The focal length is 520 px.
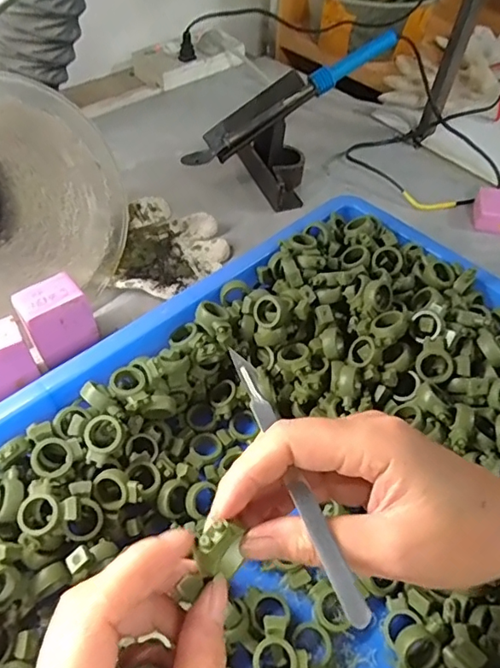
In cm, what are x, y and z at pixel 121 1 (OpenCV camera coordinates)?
(-22.2, -57.5, 90.4)

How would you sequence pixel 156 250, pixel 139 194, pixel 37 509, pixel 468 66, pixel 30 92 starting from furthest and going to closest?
1. pixel 468 66
2. pixel 139 194
3. pixel 156 250
4. pixel 30 92
5. pixel 37 509

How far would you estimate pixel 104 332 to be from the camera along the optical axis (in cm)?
52.4

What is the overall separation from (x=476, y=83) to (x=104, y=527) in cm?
82.8

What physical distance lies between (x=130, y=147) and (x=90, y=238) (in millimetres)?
274

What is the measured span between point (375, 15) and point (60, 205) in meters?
0.689

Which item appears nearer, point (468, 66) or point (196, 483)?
point (196, 483)

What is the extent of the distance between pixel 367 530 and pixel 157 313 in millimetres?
263

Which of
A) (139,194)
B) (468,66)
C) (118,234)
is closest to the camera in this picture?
(118,234)

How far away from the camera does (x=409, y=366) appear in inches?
15.87

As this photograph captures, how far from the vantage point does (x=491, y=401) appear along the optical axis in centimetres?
37.6

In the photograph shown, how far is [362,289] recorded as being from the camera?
0.426 m

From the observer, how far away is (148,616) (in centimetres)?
21.8

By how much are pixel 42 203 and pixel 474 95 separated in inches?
25.54

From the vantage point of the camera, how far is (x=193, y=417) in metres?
0.442

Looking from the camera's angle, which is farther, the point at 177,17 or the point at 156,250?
the point at 177,17

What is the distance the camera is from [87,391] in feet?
1.229

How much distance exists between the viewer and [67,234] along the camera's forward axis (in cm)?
52.8

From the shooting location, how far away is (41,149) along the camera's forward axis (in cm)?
48.9

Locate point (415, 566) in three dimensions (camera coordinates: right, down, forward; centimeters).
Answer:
(6.7, 9.5, 21.4)

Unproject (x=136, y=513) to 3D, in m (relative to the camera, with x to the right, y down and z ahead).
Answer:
(-0.082, 0.131, 0.380)

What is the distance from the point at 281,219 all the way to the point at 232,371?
10.46 inches
